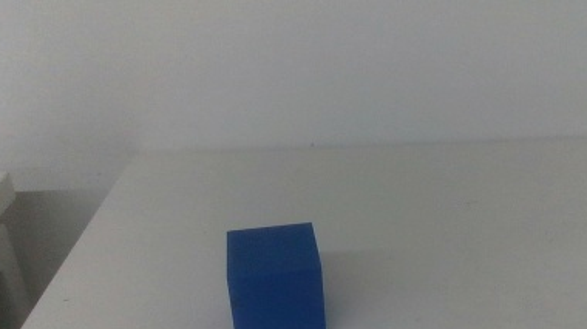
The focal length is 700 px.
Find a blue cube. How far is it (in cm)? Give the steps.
Pixel: (275, 289)
Endpoints: (230, 292), (322, 282)
Size in the image = sqrt((322 - 230)^2 + (292 - 282)^2) = 93 px
Real size: about 4.8 cm
Depth = focal length * real size / size in the image = 700 * 4.8 / 93 = 36.1 cm
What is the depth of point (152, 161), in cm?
64.1
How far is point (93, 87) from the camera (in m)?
0.623
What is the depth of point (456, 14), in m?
0.582
